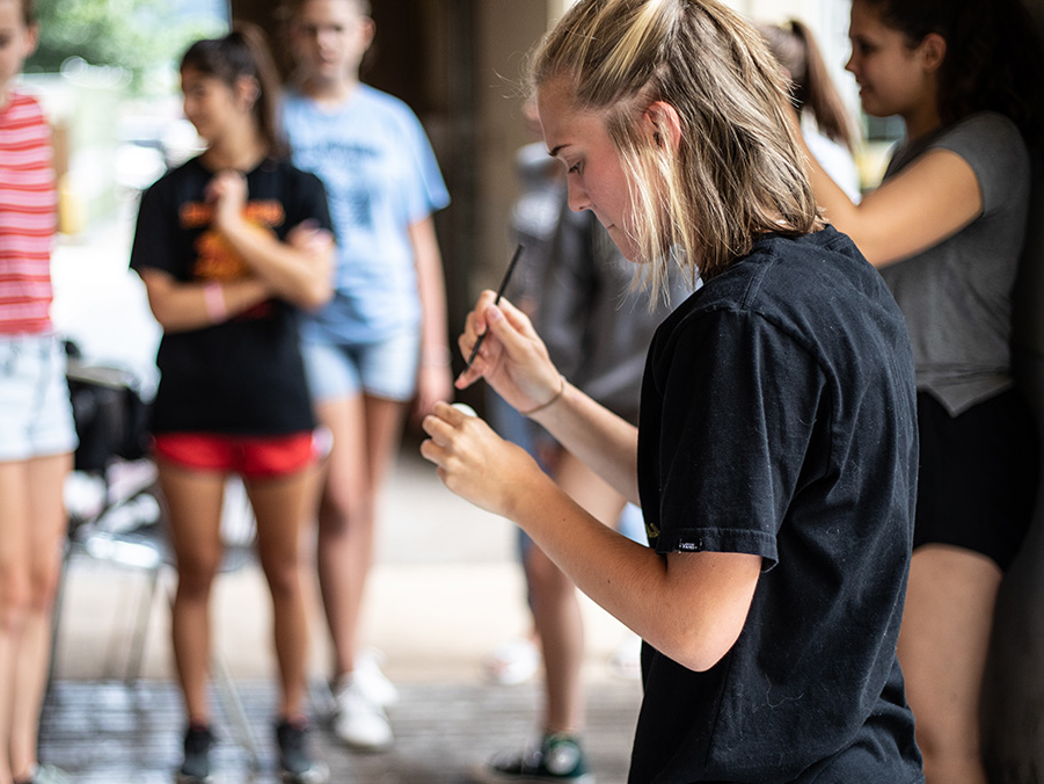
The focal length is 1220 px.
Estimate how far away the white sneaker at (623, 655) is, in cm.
358.6
